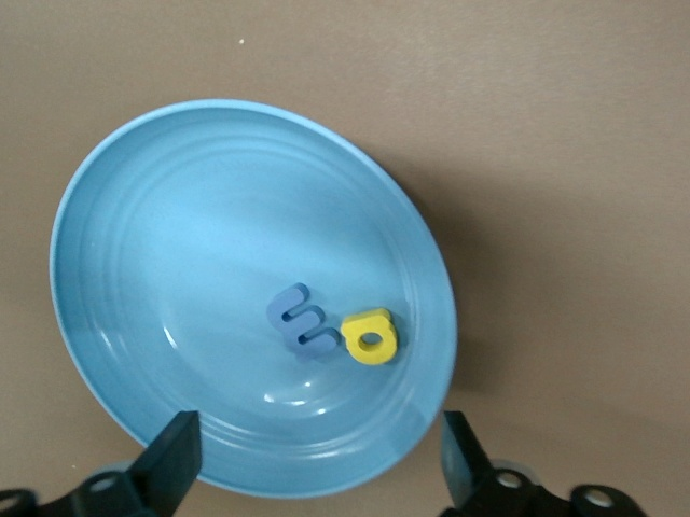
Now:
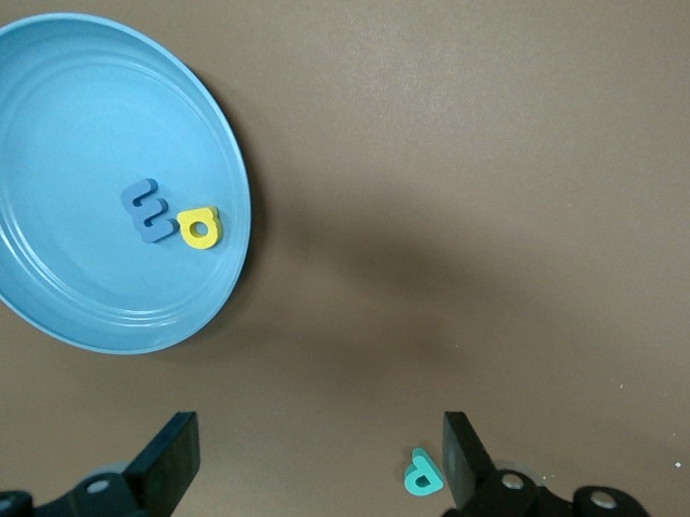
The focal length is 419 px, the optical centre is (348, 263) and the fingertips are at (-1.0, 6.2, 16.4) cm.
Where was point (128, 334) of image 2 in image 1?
[296, 469]
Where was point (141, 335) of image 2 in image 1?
[312, 470]
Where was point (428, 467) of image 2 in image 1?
out of view
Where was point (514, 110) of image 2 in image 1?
out of view
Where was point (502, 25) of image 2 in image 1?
out of view
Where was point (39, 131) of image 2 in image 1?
[156, 241]
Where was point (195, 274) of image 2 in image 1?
[371, 393]
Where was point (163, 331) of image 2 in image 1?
[339, 465]
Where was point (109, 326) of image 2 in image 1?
[270, 461]
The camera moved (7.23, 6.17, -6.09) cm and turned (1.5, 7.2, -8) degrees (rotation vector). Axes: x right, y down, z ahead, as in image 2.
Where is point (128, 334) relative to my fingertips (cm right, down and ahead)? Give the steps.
Match in image 1: (296, 469)
Lens distortion: small
With the camera's turn undone = (296, 469) rotated by (-1.5, -7.2, 8) degrees = (210, 475)
Disparity in y = 475 - 334 = 141 px
Pixels from centre = 475 - 263 = 212 px
Depth = (focal length × move down - pixels from centre × move ahead) / disparity = (419 × 6.17 - 212 × (-6.09)) / 141 = (2585.23 - (-1291.08)) / 141 = 3876.31 / 141 = 27.5 cm
Right of the camera = (x - centre x) × depth / focal length = (128 - 348) × 27.5 / 419 = -14.4 cm
Down from the camera = (y - centre y) × depth / focal length = (334 - 263) × 27.5 / 419 = 4.7 cm
From the fingertips = (right, down, depth) - fingertips = (-14.4, 4.7, 27.5) - (-1.0, 6.2, 16.4) = (-13.4, -1.5, 11.1) cm
Between the fingers? no
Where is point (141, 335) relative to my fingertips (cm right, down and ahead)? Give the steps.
Match in image 1: (312, 470)
Lens distortion: small
With the camera's turn undone = (312, 470) rotated by (-1.5, -7.2, 8) degrees = (227, 478)
Disparity in y = 478 - 335 = 143 px
Pixels from centre = 478 - 263 = 215 px
Depth = (focal length × move down - pixels from centre × move ahead) / disparity = (419 × 6.17 - 215 × (-6.09)) / 143 = (2585.23 - (-1309.35)) / 143 = 3894.58 / 143 = 27.2 cm
Right of the camera ≈ -13.6 cm
Down from the camera ≈ 4.8 cm
From the fingertips = (right, down, depth) - fingertips = (-13.6, 4.8, 27.2) - (-1.0, 6.2, 16.4) = (-12.6, -1.4, 10.8) cm
Between the fingers? no
